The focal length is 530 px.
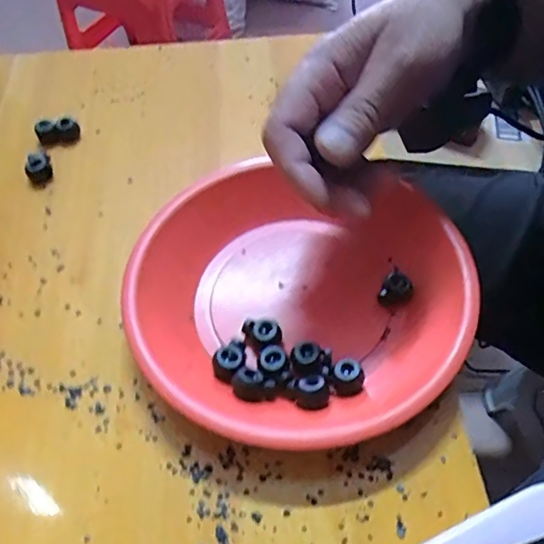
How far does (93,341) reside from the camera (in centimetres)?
31.8

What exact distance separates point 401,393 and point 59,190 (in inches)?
11.09

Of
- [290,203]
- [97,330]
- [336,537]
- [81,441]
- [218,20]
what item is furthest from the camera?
[218,20]

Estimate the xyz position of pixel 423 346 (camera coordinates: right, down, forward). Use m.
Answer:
(0.084, 0.042, 0.289)

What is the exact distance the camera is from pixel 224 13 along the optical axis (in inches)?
48.61

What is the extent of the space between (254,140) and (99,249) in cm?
15.2

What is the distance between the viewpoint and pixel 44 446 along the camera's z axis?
281 millimetres

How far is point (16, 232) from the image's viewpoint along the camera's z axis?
0.369 metres

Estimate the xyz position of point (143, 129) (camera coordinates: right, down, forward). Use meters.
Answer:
(-0.103, -0.114, 0.440)

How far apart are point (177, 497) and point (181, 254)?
144mm

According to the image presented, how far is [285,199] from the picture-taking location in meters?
0.363

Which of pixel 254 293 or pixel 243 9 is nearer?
pixel 254 293

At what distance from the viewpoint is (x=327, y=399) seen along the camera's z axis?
0.278 meters

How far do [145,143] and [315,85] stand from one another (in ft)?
0.660

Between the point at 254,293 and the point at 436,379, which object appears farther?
the point at 254,293

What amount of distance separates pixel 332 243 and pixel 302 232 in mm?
23

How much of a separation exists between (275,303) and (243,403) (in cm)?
7.0

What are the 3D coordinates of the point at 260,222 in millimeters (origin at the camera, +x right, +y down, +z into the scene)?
(-7, -33, 361)

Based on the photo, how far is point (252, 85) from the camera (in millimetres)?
455

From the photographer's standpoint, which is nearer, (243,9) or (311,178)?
(311,178)

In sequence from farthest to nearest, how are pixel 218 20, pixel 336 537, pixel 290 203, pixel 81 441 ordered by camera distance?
1. pixel 218 20
2. pixel 290 203
3. pixel 81 441
4. pixel 336 537

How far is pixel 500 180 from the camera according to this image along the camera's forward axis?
1.681 feet

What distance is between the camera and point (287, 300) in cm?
32.5
